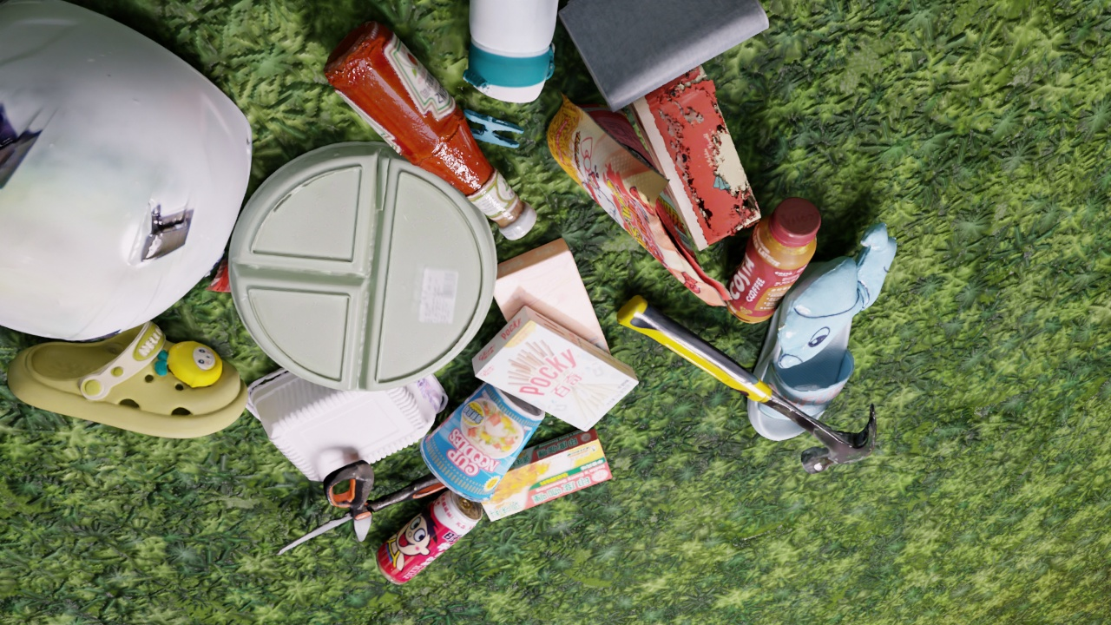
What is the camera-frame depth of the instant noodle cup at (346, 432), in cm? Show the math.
Opposite edges: (247, 401), (445, 408)
Physical size parallel to the image plane ≈ 19.8 cm
Size in the image = √((445 - 247)² + (408 - 401)²) = 198 px
Focal length ≈ 800 px
Distance from the camera = focal length · physical size / size in the image = 800 · 19.8 / 198 = 80.0 cm
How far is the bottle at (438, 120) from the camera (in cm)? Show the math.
Opposite edges: (343, 41), (531, 228)
Physical size parallel to the image plane ≈ 21.1 cm
Size in the image = √((531 - 343)² + (228 - 41)²) = 265 px
Distance from the camera = focal length · physical size / size in the image = 800 · 21.1 / 265 = 63.7 cm
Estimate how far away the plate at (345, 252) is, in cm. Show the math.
Opposite edges: (228, 265), (496, 265)
Physical size parallel to the image plane ≈ 23.1 cm
Size in the image = 496 - 228 = 268 px
Distance from the camera = focal length · physical size / size in the image = 800 · 23.1 / 268 = 69.0 cm
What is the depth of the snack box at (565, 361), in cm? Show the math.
Opposite edges: (494, 336), (613, 406)
Physical size parallel to the image plane ≈ 14.0 cm
Size in the image = √((613 - 494)² + (406 - 336)²) = 138 px
Distance from the camera = focal length · physical size / size in the image = 800 · 14.0 / 138 = 81.2 cm
